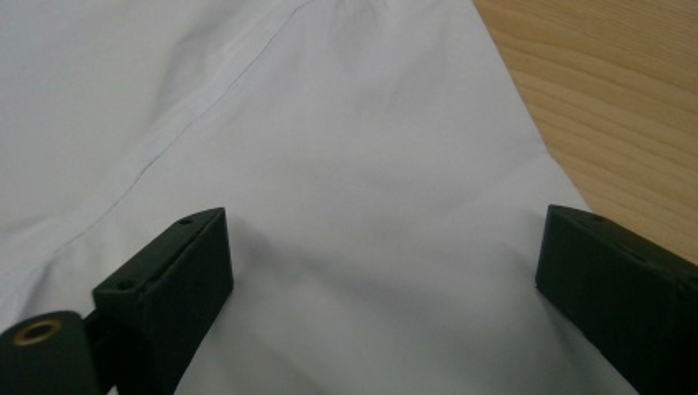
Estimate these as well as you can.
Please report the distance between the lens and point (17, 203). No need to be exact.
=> 110mm
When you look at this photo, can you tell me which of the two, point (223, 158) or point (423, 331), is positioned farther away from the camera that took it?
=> Point (223, 158)
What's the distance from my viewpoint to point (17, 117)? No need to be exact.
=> 126mm
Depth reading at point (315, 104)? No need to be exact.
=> 126mm
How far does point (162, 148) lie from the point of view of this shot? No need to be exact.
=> 119mm
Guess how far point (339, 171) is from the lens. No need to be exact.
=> 116mm
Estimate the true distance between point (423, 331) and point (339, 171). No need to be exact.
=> 54mm
